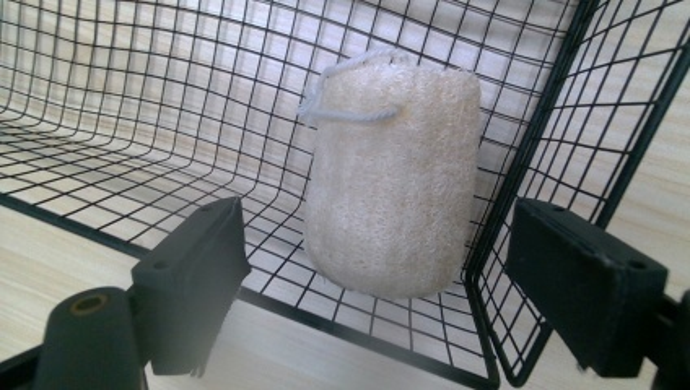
So how far away from us is the loofah sponge at (391, 109) in this picture? In millimetres, please. No need to be exact. Format: JSON
Answer: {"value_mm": 111}
Determine whether the loofah sponge at (391, 109) is narrower than 100 mm. Format: JSON
Answer: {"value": true}
